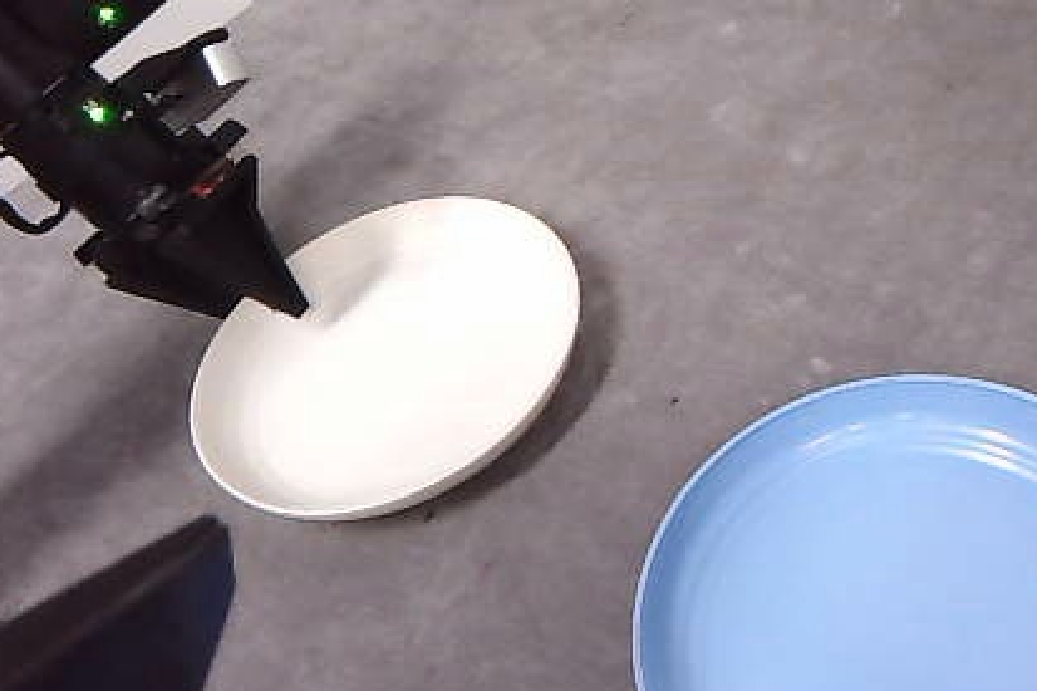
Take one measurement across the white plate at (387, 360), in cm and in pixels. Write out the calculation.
True span ≈ 19.7 cm
Opposite edges: (244, 501), (540, 219)
Apparent span = sqrt((540 - 244)^2 + (501 - 219)^2) = 409 px
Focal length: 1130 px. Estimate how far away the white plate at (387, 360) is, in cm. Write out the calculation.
Distance = focal length * true span / apparent span = 1130 * 19.7 / 409 = 54.4 cm
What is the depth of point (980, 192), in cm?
55.1
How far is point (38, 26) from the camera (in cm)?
48.4
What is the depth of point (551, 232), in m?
0.576
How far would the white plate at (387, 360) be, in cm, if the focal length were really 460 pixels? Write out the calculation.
Distance = focal length * true span / apparent span = 460 * 19.7 / 409 = 22.2 cm
